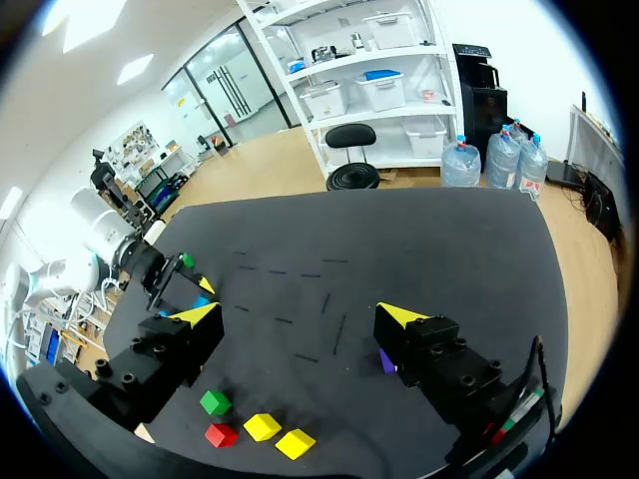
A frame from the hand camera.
(1) What is the depth value of the surface at (159, 80) in inches? Leave out the unit.
Solution: 126.6
(2) What depth does the camera see the surface at (347, 186) at in inches? Leave out the unit.
Solution: 46.5
(3) How much more distant from the viewpoint is the surface at (215, 221) than the surface at (217, 267) in inches? Leave out the unit.
Solution: 6.0
(4) Give me the depth of the surface at (276, 385). Use inches. Leave out the unit.
Solution: 9.1
(5) If I'm looking through this camera, how far away is the surface at (400, 74) in inches? Leave out the unit.
Solution: 37.5
(6) In this image, is the surface at (319, 154) over 200 inches away from the camera? (yes/no)
Solution: no
